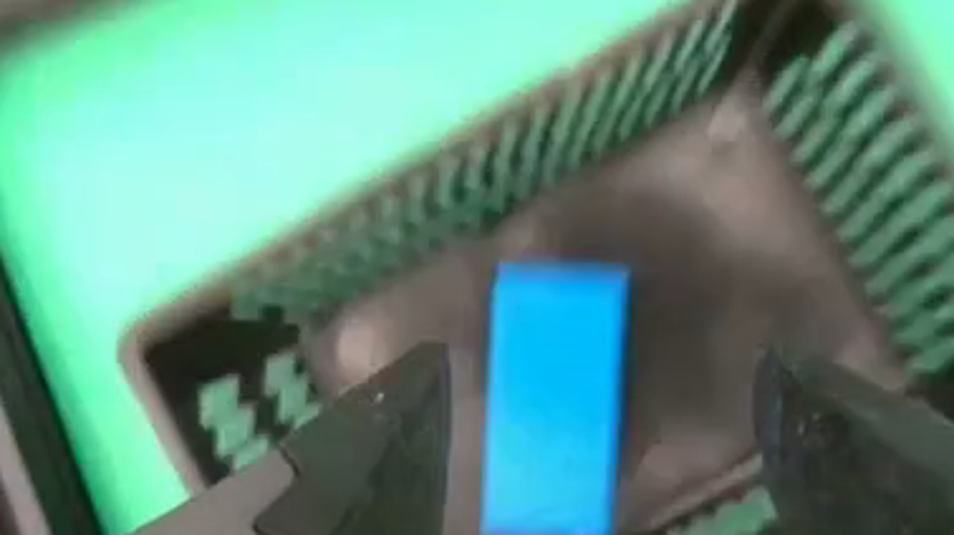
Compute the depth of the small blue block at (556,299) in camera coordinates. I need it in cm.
17.8 cm

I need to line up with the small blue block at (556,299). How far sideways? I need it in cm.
Left: 0.4 cm

